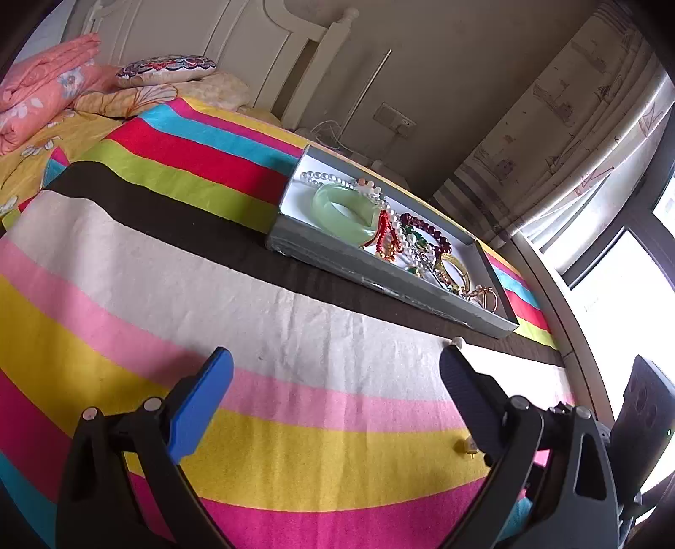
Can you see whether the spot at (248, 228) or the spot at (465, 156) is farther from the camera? the spot at (465, 156)
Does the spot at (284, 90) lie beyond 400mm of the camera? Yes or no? yes
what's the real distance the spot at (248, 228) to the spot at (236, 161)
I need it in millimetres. 112mm
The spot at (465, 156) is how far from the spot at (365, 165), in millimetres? 505mm
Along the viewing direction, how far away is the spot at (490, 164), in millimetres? 707mm
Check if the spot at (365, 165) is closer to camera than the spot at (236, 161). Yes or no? no
